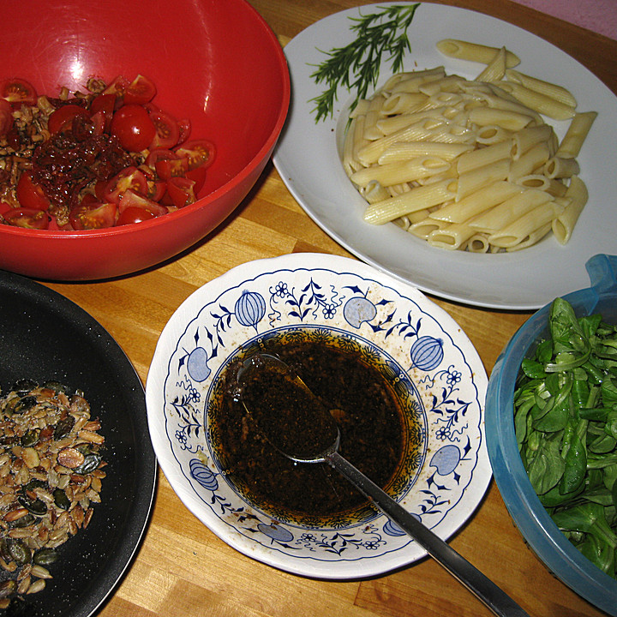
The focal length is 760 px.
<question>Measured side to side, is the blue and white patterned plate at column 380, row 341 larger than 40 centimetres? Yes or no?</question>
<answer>no</answer>
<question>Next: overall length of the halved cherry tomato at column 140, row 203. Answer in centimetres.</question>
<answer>3.1 centimetres</answer>
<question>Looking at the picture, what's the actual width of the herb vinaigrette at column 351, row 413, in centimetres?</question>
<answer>11.7 centimetres</answer>
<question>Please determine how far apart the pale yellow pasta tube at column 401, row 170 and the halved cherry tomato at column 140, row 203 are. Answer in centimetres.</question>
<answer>20.8 centimetres</answer>
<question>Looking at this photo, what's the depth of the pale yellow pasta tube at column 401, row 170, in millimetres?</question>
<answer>575 millimetres</answer>
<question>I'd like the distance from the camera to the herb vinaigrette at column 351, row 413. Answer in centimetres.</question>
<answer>47.1 centimetres</answer>
